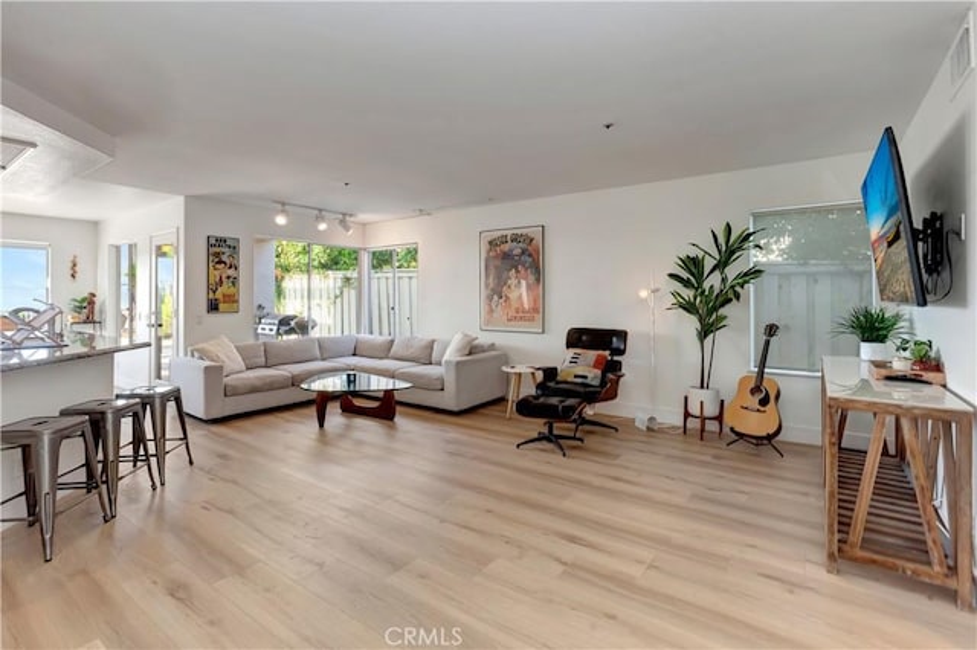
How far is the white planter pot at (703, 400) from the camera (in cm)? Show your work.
Opposite edges: (687, 402), (720, 402)
Actual size ≈ 32.3 cm
Apparent size = 720 − 687 = 33 px
Focal length ≈ 470 px
Distance from the camera = focal length × actual size ÷ apparent size = 470 × 32.3 ÷ 33 = 460.0 cm
